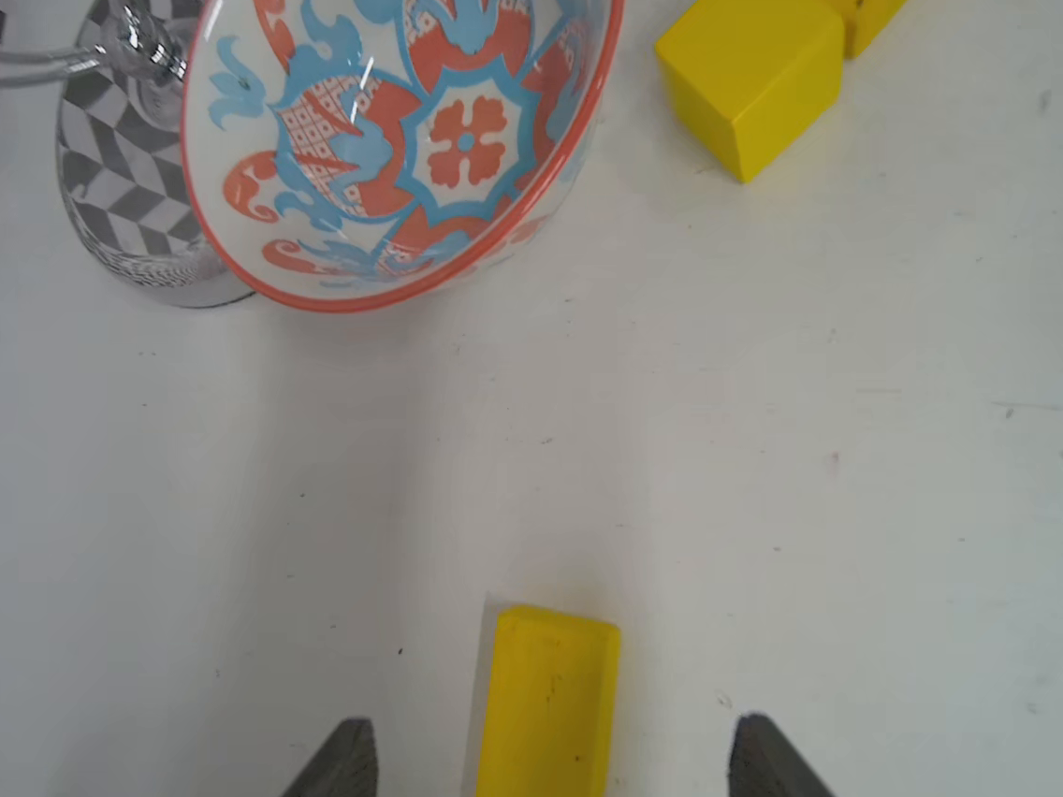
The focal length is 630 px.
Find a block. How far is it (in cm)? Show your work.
Location: (750, 52)
Edges: (694, 4), (812, 122)
Size in the image = √((812 - 694)² + (122 - 4)²) = 167 px
True size ≈ 4.0 cm
Depth = focal length · true size / size in the image = 630 · 4.0 / 167 = 15.1 cm
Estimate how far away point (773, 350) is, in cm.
15.8
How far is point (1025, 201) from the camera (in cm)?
14.2
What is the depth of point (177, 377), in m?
0.242
